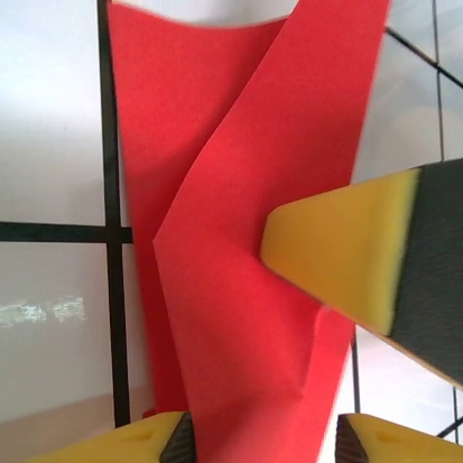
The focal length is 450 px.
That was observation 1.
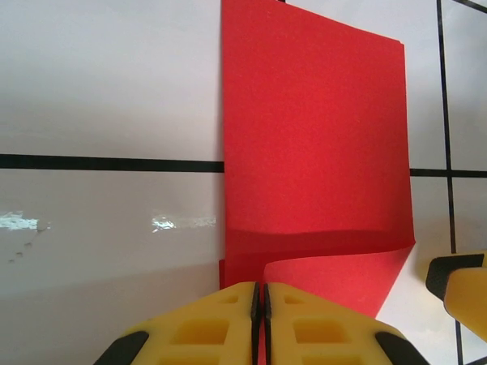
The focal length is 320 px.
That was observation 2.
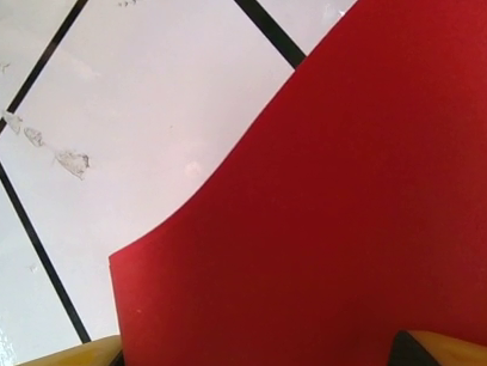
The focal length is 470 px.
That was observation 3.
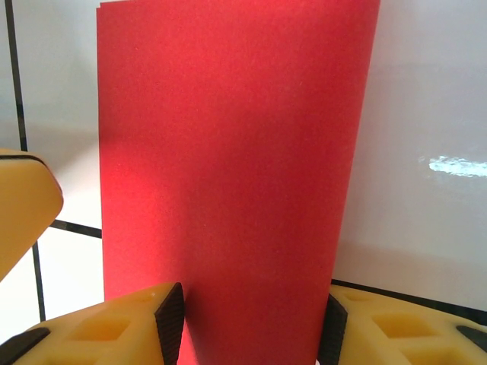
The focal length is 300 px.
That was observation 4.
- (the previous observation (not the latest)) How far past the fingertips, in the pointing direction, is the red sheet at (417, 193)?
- around 0.013 meters
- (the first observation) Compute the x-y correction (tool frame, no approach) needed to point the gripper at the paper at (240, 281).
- 0.007 meters to the left and 0.015 meters up
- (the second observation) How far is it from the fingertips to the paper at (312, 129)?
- around 0.069 meters
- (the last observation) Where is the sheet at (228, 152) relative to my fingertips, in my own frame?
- 0.006 meters to the left, 0.046 meters up and 0.004 meters forward
